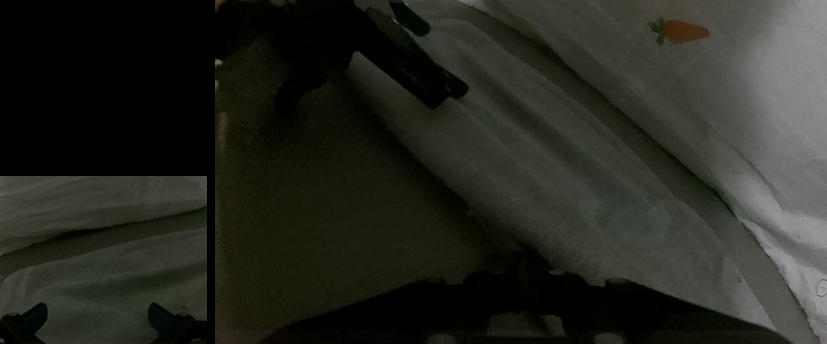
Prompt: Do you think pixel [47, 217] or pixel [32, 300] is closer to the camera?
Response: pixel [32, 300]

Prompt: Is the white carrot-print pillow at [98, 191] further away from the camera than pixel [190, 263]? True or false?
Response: true

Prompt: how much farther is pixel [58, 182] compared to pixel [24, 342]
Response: around 0.199 metres

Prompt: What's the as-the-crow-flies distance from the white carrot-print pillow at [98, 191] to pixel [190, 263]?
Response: around 0.194 metres

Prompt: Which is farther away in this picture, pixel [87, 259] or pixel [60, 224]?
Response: pixel [60, 224]

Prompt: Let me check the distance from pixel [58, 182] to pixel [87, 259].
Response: around 0.144 metres

